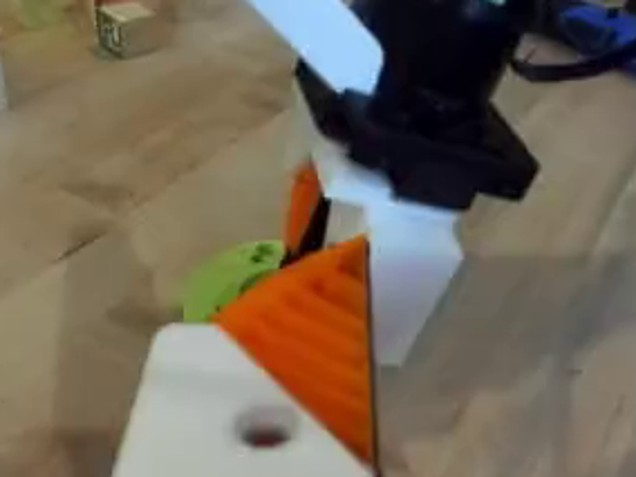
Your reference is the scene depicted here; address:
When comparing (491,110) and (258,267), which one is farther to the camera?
(258,267)

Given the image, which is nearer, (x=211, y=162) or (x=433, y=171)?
(x=433, y=171)

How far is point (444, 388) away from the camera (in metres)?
0.376

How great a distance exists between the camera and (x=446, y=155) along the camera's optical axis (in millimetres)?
252

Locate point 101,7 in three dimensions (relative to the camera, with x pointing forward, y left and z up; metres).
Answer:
(0.597, 0.155, 0.166)

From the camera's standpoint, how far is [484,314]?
41.8 centimetres

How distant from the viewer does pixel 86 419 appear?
13.65 inches

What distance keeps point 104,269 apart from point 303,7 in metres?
0.233

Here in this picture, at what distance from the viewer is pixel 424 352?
39.3cm

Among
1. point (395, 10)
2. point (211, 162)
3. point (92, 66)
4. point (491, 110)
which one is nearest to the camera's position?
point (395, 10)

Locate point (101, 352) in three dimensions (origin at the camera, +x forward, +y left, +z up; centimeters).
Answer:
(37.6, 9.7, -5.1)

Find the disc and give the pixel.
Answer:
(234, 278)

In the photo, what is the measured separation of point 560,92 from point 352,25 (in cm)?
43.4

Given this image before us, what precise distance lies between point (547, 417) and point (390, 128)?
184 mm

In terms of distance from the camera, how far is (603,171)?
1.776ft

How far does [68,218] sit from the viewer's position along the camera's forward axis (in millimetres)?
450

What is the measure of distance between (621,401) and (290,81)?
1.096 ft

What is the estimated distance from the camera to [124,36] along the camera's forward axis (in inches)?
23.20
